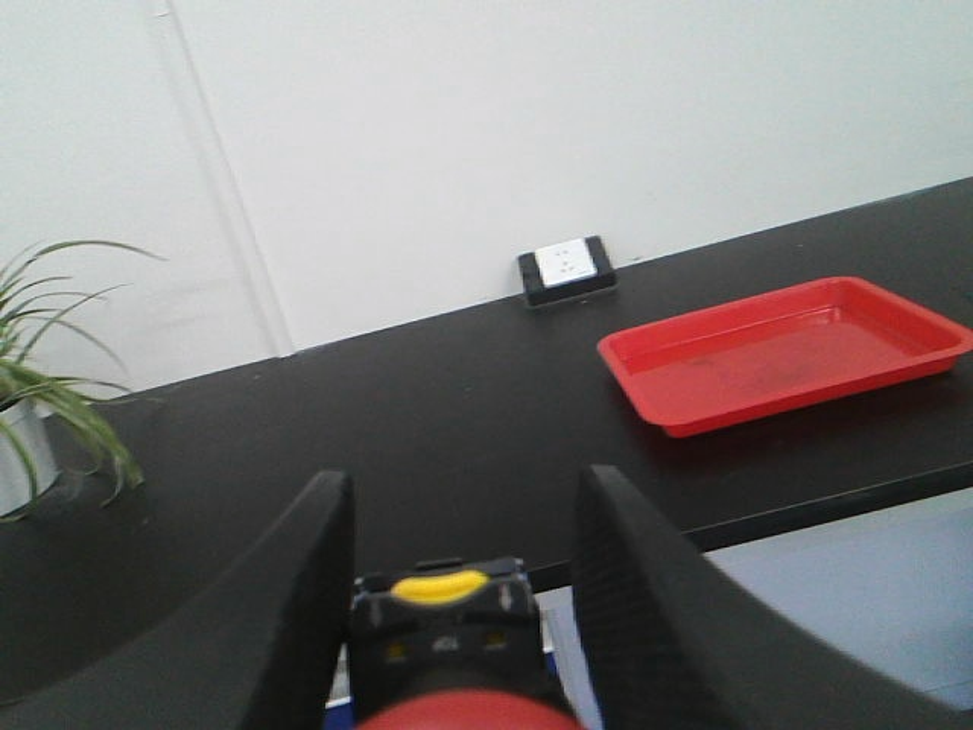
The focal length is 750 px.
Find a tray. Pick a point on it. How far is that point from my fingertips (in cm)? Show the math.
Where the fingertips would meet: pixel (473, 519), depth ~ 12.0 cm
Tray: pixel (791, 342), depth ~ 87.9 cm
Forward = object depth - fingertip depth = 87.9 - 12.0 = 75.9 cm
Right of the fingertips ~ 37.3 cm
Down from the fingertips ~ -1.8 cm
Total distance = sqrt(forward**2 + right**2 + down**2) = sqrt(75.9**2 + 37.3**2 + (-1.8)**2) = 84.6 cm
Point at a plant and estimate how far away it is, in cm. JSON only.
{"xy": [46, 382], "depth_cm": 98.0}
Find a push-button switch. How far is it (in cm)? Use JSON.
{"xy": [444, 621], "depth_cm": 10.4}
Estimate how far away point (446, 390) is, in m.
1.00
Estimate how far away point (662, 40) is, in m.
1.19
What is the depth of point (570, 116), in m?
1.22
